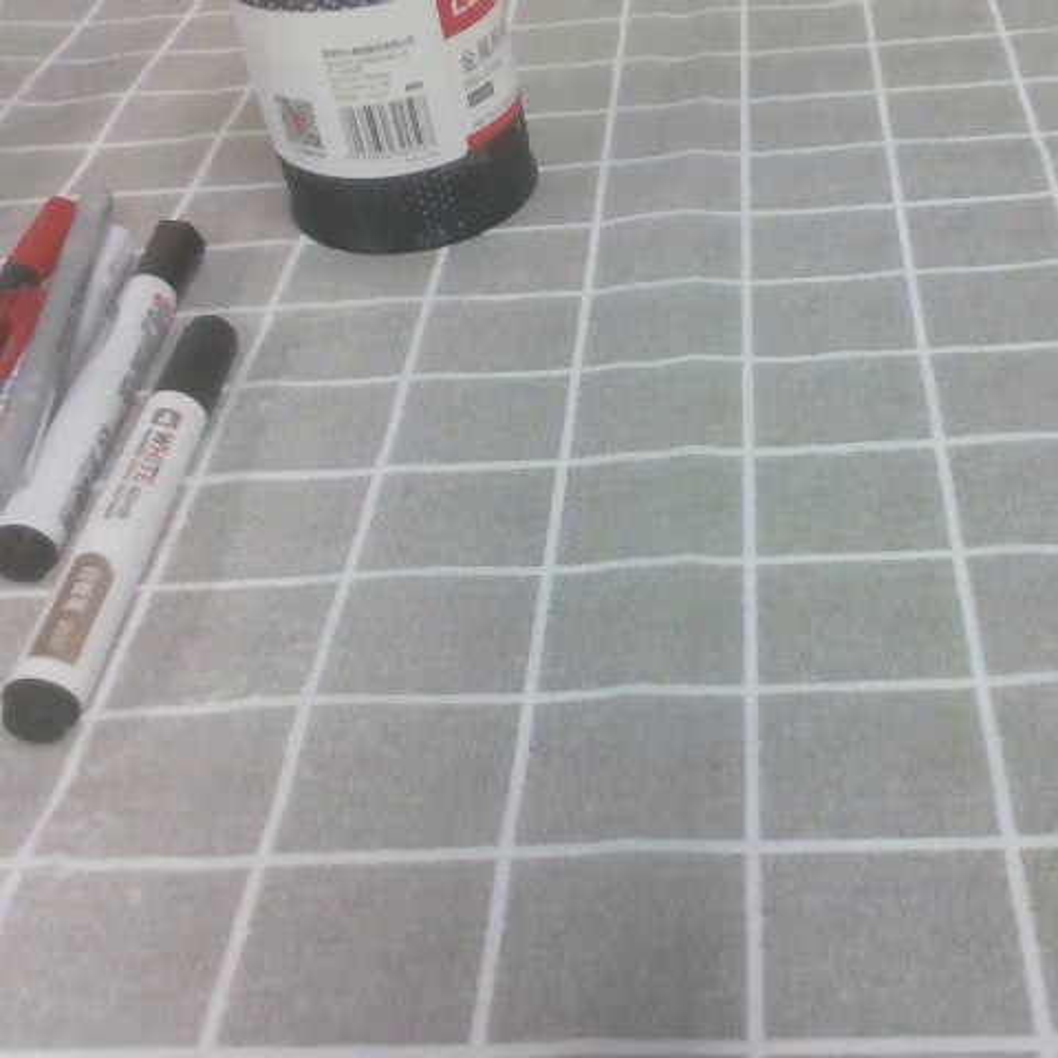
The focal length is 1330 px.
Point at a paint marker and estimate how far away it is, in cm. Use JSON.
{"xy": [51, 684], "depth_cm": 28.7}
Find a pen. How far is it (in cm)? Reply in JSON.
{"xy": [40, 373], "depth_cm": 36.5}
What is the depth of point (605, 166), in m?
0.459
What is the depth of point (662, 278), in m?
0.404
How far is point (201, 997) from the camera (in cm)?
24.1
